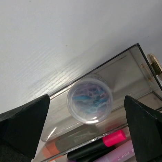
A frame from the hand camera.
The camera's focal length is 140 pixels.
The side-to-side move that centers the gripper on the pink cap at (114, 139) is 4.2 cm right.
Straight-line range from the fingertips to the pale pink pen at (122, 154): 13.0 cm.
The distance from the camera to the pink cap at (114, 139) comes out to 21.3 cm.
